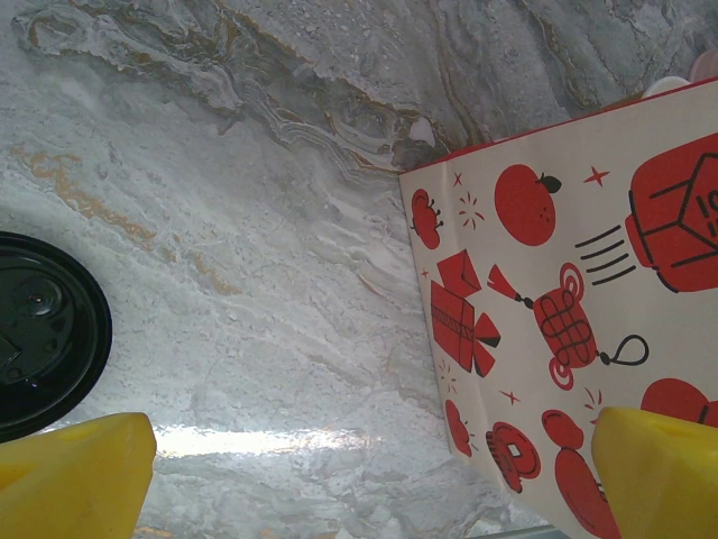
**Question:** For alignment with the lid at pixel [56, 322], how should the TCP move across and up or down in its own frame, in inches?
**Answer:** The gripper should go 5.9in to the left and 1.6in down.

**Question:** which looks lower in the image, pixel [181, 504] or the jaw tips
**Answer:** Pixel [181, 504] is lower in the image.

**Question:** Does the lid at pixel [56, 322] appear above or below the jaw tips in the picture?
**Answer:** The lid at pixel [56, 322] appears above the jaw tips in the picture.

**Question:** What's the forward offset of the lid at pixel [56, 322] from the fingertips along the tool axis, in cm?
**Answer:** About 10.6cm along the axis.

